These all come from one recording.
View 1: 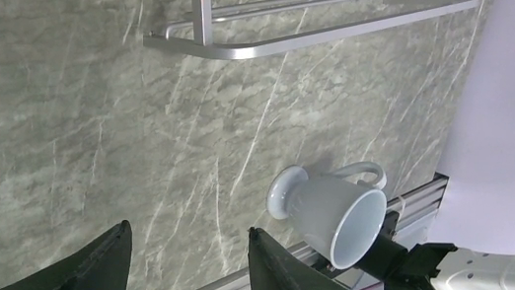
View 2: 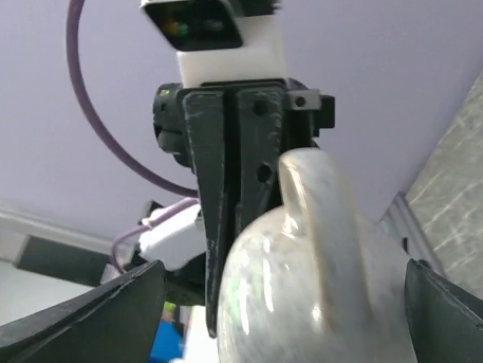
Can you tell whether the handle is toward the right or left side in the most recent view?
right
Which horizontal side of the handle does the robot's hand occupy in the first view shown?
left
